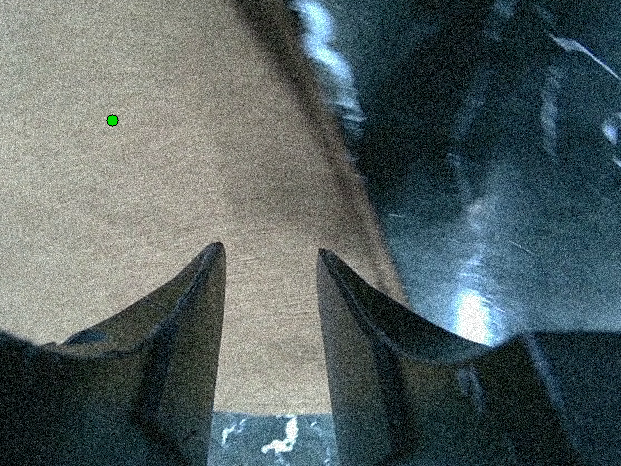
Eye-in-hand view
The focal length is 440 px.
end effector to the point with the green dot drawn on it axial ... 5 cm
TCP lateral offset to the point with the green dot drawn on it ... 6 cm to the left
